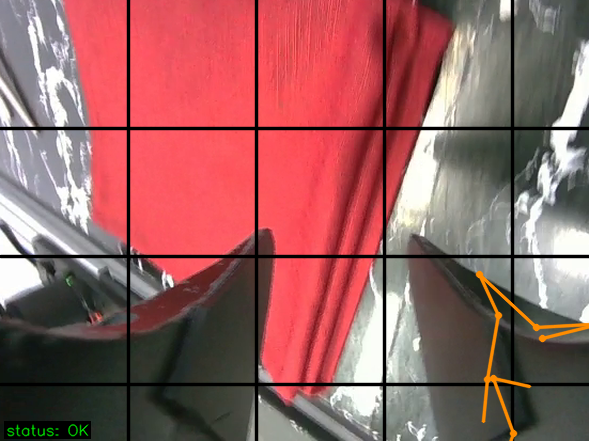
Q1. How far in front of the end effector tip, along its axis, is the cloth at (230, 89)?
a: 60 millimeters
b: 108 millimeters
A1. b

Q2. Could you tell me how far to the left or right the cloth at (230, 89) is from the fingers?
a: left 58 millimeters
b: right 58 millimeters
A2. a

